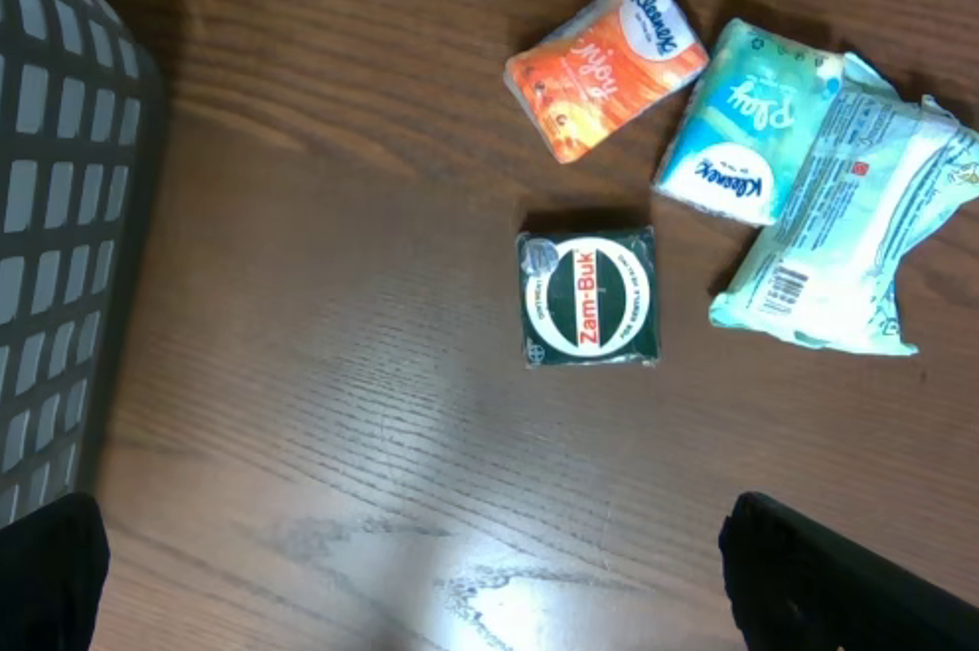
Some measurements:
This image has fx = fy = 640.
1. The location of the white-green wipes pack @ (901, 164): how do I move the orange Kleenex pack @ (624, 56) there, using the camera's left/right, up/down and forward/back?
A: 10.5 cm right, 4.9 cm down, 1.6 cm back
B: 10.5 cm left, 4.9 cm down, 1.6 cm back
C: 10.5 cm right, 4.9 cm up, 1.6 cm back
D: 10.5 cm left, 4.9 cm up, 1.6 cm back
A
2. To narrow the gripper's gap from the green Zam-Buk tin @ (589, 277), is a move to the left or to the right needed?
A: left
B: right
B
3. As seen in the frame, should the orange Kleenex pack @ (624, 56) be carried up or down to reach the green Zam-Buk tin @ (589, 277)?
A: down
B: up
A
